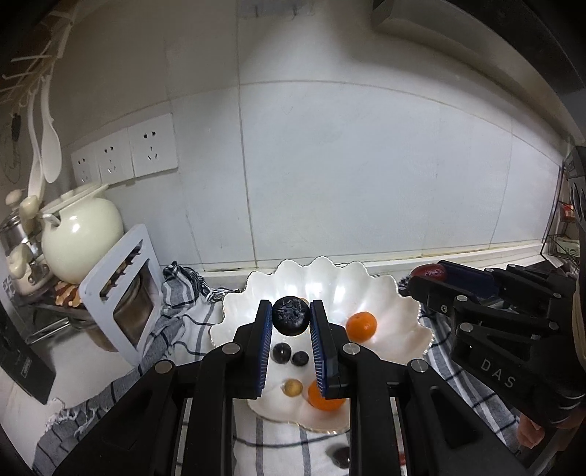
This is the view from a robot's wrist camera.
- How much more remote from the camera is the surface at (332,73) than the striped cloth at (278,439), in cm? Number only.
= 6
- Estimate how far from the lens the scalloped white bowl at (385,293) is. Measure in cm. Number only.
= 34
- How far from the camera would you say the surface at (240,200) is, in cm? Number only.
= 35
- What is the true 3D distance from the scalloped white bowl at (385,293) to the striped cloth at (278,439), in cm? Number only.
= 27
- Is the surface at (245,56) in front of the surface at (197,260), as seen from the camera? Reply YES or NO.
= YES
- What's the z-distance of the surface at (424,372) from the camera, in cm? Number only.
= 6
